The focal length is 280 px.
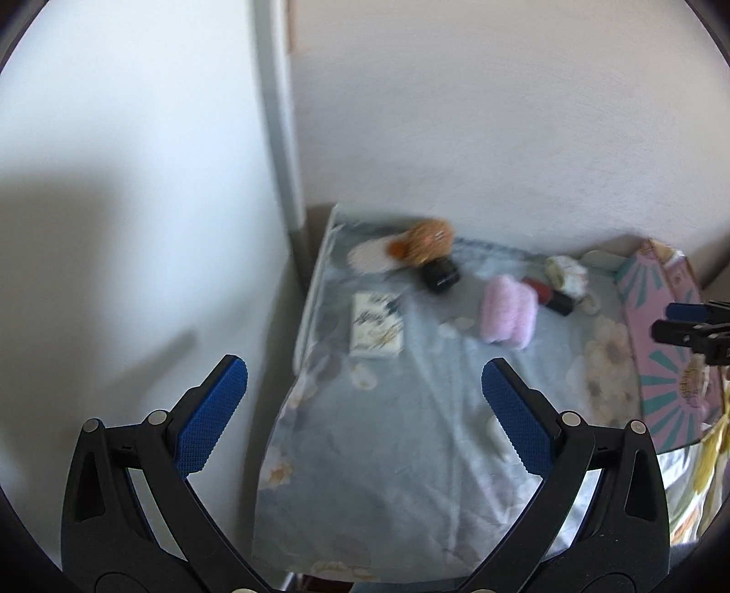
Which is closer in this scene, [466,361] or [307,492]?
[307,492]

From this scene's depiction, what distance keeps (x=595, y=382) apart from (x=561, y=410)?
71 millimetres

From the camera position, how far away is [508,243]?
34.1 cm

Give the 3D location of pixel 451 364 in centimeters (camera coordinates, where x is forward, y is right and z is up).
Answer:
(24.7, 8.4, -6.5)

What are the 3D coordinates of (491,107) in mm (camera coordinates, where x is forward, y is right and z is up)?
(216, 132, 192)

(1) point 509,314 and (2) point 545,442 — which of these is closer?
(2) point 545,442

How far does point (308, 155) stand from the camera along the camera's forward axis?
1.001ft

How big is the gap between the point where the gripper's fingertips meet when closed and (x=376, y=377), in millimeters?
115

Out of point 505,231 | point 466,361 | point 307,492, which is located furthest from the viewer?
point 505,231

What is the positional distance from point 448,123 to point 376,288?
0.196 meters

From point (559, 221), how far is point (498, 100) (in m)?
0.179

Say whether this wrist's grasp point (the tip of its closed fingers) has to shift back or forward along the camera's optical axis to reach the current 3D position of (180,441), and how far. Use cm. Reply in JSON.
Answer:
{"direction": "back", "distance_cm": 7.4}

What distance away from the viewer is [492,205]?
310 millimetres

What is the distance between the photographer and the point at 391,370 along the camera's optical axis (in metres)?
0.242

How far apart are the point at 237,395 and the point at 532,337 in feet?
0.948

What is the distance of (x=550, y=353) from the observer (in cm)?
25.2

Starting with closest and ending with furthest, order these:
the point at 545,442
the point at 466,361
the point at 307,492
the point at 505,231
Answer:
the point at 545,442
the point at 307,492
the point at 466,361
the point at 505,231

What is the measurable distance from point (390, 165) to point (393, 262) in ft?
0.384

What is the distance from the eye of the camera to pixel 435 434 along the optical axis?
0.689ft

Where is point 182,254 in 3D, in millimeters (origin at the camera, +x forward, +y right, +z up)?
(141, -107, 24)

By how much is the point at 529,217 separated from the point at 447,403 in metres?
0.254

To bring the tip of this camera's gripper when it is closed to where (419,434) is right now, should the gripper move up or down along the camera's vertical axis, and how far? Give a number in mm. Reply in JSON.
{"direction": "down", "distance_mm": 83}

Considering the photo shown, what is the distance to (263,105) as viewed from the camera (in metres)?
0.187

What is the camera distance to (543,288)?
29.3 cm

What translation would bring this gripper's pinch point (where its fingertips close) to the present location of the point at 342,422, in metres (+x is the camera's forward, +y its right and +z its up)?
(0.084, -0.016, -0.071)

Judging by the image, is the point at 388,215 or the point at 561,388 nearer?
the point at 561,388

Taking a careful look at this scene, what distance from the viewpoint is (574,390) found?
0.746 ft
